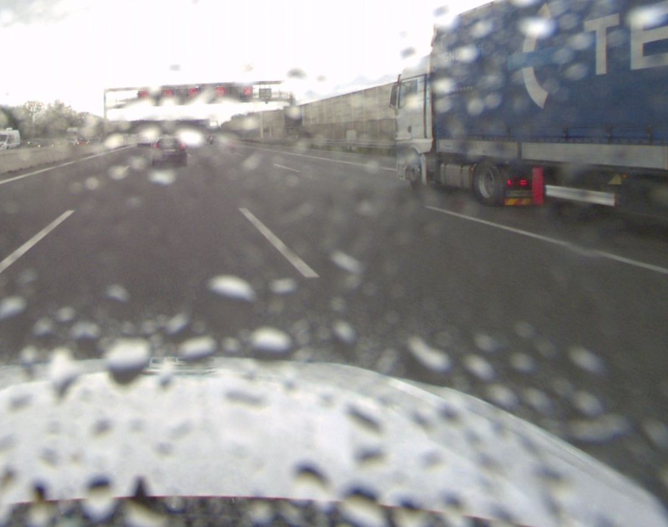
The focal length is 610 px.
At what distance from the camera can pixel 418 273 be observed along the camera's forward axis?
7208mm

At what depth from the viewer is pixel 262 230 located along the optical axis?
9.78 meters

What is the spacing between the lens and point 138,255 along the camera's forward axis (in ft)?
24.6

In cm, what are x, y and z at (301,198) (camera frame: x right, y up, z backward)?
(-82, 147, -1465)

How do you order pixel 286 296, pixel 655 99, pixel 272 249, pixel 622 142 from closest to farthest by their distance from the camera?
1. pixel 286 296
2. pixel 272 249
3. pixel 655 99
4. pixel 622 142

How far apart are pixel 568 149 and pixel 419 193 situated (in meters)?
5.29

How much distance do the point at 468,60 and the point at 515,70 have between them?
1.72 m

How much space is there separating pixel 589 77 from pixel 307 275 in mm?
6172

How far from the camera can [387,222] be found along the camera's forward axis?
1095 centimetres

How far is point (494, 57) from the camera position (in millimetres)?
12781

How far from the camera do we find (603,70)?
10144 millimetres

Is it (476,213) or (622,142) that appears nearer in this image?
(622,142)

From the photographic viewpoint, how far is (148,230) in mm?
9300

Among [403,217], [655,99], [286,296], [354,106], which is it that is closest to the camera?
[286,296]

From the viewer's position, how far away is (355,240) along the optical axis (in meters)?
8.99

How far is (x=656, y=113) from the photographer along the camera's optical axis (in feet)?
30.5

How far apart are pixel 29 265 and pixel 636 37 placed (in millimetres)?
8625

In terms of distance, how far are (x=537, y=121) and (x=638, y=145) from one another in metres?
2.18

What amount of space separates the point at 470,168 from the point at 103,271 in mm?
9492

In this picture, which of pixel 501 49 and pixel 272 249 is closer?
pixel 272 249

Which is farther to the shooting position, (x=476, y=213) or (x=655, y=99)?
(x=476, y=213)

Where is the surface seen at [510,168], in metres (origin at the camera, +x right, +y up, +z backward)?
(3.14, 1.85, -12.74)

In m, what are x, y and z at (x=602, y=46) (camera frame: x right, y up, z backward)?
(3.84, 3.24, -10.08)
